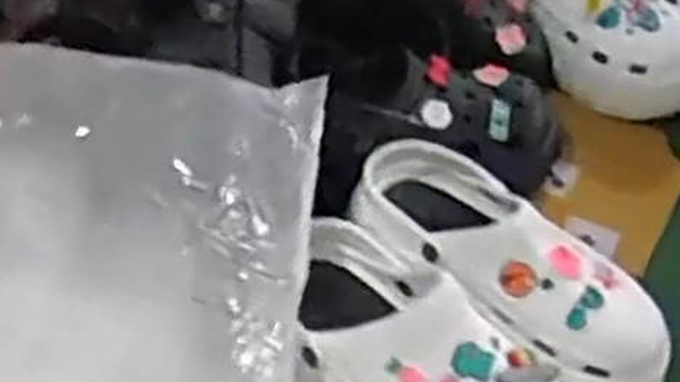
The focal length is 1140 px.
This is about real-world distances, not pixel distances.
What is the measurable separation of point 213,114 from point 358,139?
187 mm

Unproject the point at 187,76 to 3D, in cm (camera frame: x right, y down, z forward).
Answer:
(-10.2, -7.7, 77.6)

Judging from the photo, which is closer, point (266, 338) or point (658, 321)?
point (266, 338)

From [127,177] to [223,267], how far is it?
0.270 feet

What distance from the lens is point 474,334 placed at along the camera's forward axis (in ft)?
2.38

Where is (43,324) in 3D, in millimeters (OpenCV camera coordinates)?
(-166, 75, 659)

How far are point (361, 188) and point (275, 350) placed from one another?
0.19 metres

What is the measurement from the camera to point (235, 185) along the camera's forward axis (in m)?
0.73

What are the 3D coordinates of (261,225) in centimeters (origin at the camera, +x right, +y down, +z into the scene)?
(-4.9, 2.2, 73.0)

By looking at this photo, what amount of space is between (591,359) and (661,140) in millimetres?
356

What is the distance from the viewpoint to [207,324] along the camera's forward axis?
2.235 feet

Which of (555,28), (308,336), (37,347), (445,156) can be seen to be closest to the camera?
(37,347)

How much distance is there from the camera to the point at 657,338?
0.77 metres

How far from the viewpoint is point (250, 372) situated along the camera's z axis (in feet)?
2.21

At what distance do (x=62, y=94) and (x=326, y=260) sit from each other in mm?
217

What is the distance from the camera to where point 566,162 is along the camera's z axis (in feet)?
3.27

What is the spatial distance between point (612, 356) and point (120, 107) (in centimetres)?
36.5

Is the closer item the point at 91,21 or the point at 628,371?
the point at 628,371

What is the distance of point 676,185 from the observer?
1002mm

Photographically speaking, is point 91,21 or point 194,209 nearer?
point 194,209

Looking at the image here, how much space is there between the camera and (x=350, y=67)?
92.0 centimetres

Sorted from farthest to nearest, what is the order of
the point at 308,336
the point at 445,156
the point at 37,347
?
the point at 445,156 → the point at 308,336 → the point at 37,347

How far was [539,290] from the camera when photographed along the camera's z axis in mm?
771
